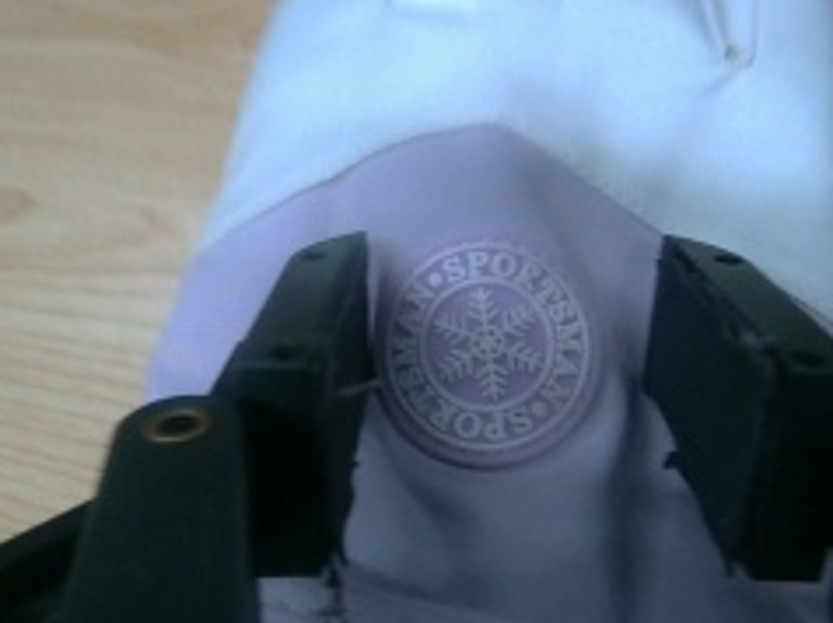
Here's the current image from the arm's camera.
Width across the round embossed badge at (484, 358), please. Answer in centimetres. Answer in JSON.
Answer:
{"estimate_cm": 2.4}
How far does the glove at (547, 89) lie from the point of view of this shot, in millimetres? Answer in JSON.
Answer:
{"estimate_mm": 120}
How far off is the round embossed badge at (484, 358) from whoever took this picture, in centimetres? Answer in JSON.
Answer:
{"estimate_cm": 8.8}
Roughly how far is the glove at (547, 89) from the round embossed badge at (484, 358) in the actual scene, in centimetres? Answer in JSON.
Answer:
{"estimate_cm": 5.1}
